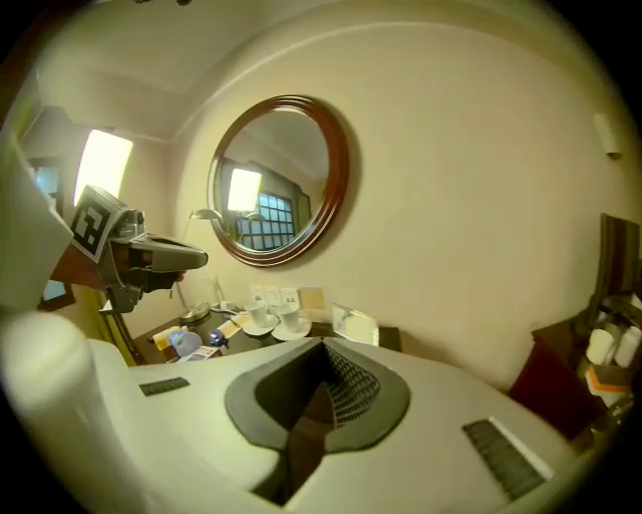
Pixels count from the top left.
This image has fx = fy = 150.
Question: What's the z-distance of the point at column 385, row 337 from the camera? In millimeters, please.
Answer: I'd say 451 mm.

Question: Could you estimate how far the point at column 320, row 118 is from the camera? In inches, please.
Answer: Close to 17.4 in.

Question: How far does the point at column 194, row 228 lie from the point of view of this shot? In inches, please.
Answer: About 31.8 in.

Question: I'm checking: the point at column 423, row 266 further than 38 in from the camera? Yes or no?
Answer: no

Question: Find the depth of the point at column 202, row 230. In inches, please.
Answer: 30.5 in, roughly.

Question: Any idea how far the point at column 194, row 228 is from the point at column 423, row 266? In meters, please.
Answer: Estimated: 1.234 m.

